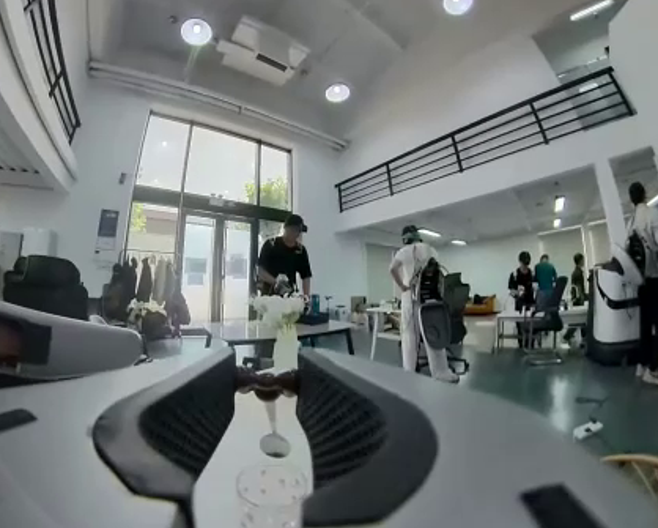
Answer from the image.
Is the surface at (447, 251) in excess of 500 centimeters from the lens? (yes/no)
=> Yes.
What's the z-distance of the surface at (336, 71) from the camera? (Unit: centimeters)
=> Around 453.5 centimeters.
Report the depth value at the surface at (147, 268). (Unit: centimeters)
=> Around 301.9 centimeters.
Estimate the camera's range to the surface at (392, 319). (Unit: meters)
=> Around 5.785 meters.
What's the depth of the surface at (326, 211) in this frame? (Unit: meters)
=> Around 5.696 meters.
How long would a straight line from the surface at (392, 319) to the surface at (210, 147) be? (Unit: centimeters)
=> Around 561.4 centimeters.
